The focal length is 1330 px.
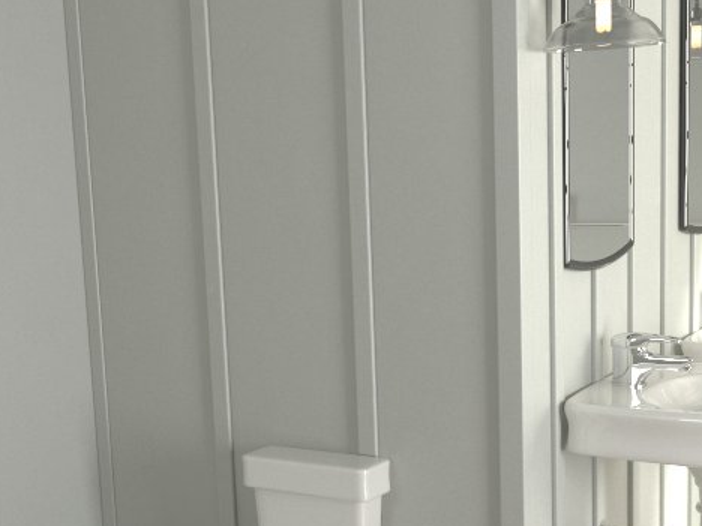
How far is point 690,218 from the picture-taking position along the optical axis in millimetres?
3683

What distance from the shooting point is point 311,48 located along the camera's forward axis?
295cm

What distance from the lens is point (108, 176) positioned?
3284 millimetres

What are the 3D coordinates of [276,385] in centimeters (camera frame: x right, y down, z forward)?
(-17, 29, 310)

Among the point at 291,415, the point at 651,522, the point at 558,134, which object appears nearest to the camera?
the point at 558,134

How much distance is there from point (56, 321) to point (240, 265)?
0.52 m

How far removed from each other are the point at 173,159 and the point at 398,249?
631 millimetres

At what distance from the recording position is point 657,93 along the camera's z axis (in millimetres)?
3470

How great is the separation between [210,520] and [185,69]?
1.10 metres

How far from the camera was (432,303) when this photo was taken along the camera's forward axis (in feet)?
9.44

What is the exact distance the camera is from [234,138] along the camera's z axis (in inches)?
121

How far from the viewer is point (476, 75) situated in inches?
109

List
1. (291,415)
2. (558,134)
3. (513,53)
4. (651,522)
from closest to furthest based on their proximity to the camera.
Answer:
(513,53) → (558,134) → (291,415) → (651,522)

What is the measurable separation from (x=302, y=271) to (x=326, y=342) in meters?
0.17

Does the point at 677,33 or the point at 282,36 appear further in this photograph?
the point at 677,33

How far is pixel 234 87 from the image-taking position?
307 cm

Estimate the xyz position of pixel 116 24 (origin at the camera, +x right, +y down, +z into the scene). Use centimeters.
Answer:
(-57, -58, 322)

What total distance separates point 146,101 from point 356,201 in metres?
0.62

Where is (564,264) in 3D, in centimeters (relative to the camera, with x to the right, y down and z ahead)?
(45, 1, 294)

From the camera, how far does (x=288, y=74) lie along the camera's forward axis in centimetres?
299

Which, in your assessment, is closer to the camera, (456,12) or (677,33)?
(456,12)

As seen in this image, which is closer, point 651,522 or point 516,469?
point 516,469

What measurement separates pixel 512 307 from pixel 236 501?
34.8 inches
